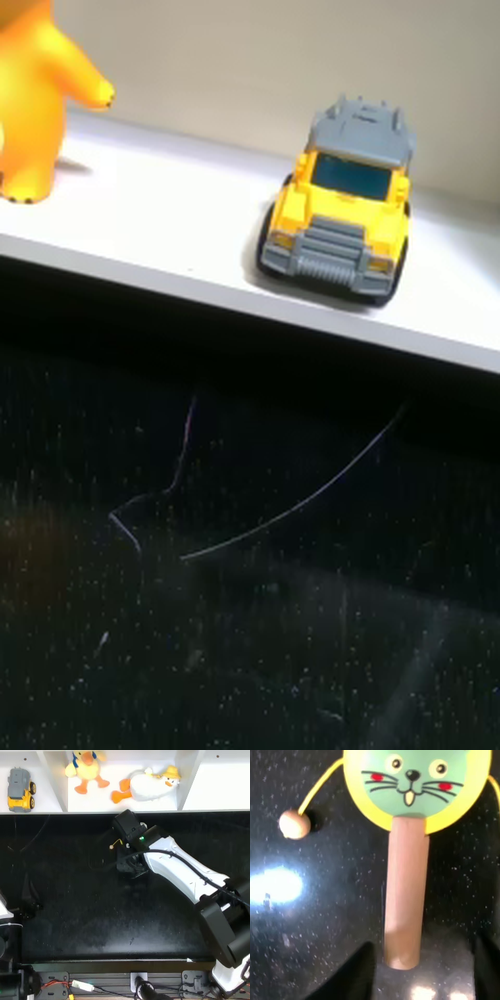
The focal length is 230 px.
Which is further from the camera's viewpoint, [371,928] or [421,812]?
[371,928]

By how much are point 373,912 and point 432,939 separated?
30 millimetres

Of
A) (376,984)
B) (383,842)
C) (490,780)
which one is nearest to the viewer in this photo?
(490,780)

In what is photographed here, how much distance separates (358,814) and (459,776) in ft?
0.14

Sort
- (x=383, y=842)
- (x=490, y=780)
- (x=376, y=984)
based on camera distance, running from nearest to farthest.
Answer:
(x=490, y=780) < (x=383, y=842) < (x=376, y=984)

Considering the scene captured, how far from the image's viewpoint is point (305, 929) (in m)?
0.12

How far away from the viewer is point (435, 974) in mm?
106

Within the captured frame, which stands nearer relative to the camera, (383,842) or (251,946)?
(383,842)

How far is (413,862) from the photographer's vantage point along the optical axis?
0.257 ft

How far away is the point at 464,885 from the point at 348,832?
0.177ft

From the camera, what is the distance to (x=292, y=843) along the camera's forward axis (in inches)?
4.36

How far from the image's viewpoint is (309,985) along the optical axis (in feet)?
0.43

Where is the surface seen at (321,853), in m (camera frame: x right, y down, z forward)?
(-0.024, -0.010, 0.107)

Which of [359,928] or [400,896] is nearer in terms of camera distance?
[400,896]

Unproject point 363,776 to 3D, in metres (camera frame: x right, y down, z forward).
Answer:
(-0.004, -0.035, 0.082)

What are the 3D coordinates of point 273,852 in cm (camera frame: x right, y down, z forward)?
(-4.7, -1.0, 11.6)

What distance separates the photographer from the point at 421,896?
82 millimetres

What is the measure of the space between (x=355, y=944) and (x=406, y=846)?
2.43 inches

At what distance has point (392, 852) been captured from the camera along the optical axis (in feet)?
0.26

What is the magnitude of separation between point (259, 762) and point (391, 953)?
9.7 centimetres

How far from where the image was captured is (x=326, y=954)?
0.403 feet

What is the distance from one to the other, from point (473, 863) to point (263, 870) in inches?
3.91

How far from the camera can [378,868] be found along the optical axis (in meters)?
0.10
